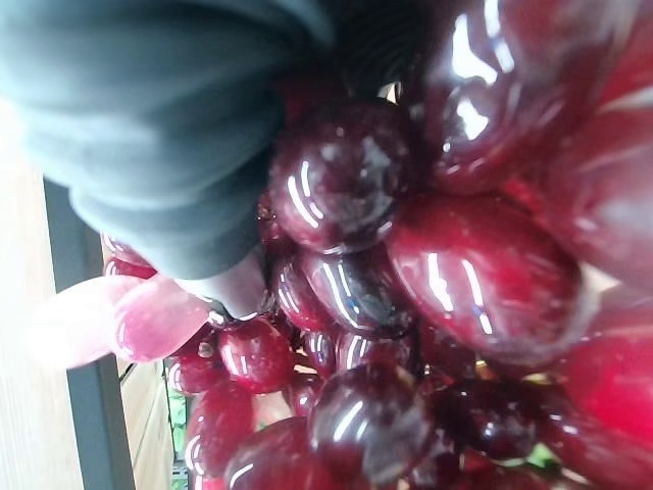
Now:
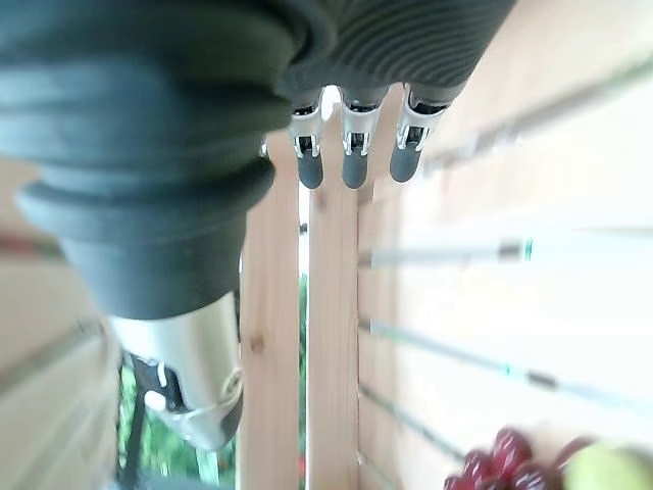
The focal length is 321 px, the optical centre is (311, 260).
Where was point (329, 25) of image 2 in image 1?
moved
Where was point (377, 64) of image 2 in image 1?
moved
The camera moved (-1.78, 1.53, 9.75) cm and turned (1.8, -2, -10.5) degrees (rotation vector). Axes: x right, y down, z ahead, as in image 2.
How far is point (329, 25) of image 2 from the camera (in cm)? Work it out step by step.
In image 1: it moved, so can't triangulate
Depth ≈ 5.6 cm
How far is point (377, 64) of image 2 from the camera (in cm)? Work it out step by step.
In image 1: it moved, so can't triangulate
Depth ≈ 7.4 cm
